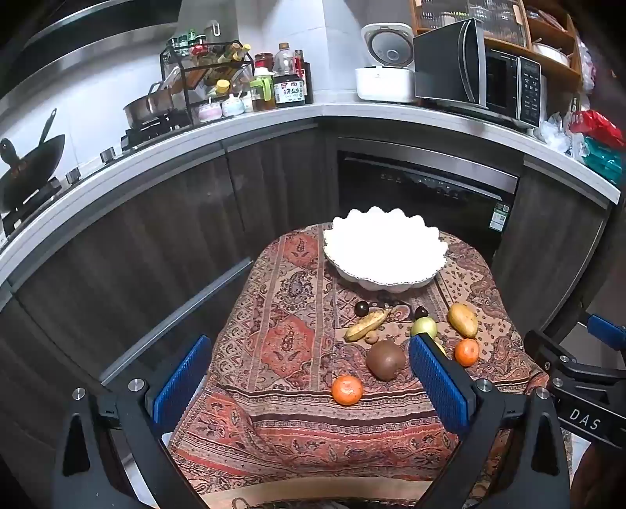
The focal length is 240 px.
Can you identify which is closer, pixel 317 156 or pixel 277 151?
pixel 277 151

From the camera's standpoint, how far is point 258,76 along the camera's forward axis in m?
0.616

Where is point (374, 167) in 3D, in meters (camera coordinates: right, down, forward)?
(0.209, -0.319, 0.716)

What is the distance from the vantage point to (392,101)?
0.732 meters

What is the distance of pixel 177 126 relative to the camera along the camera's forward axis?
563 millimetres

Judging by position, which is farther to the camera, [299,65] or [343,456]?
[299,65]

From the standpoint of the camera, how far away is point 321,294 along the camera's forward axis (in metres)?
0.500

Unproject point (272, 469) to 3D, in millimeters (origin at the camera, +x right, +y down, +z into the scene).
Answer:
(-47, 259, 222)

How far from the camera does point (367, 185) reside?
774 mm

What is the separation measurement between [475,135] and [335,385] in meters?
0.633

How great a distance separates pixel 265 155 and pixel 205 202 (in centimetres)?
21.2

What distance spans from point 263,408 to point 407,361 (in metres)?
0.243

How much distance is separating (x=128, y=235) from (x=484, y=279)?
805 millimetres

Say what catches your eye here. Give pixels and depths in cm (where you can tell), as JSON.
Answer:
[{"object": "wok", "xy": [31, 168]}, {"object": "small cloth-covered table", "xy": [281, 352], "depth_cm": 39.9}, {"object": "green apple", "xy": [423, 326], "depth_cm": 36.8}, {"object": "dishwasher", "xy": [427, 195], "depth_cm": 65.1}, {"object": "empty white scalloped bowl", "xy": [385, 251], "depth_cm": 58.2}, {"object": "mango", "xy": [463, 320], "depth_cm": 36.9}]

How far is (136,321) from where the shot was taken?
462mm

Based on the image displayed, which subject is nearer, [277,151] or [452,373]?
[452,373]

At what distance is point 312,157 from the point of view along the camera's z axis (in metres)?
0.753

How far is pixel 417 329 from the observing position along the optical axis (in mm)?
374
